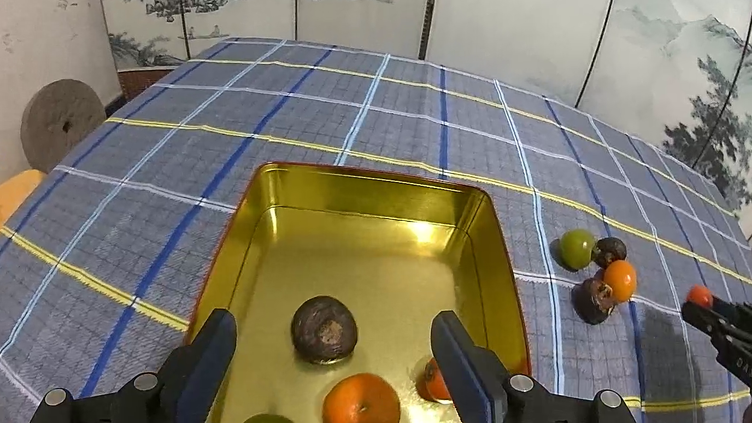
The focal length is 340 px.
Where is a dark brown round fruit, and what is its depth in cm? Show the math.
Location: (323, 324)
Endpoints: (324, 296), (324, 363)
Apparent size = 363 - 296 = 67 px
True size: about 3.8 cm
Distance = focal length * true size / apparent size = 340 * 3.8 / 67 = 19.3 cm
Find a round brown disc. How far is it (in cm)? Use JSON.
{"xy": [64, 110], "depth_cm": 106.9}
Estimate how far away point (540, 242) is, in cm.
26.6
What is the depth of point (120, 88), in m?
1.418
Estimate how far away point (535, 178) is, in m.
0.330
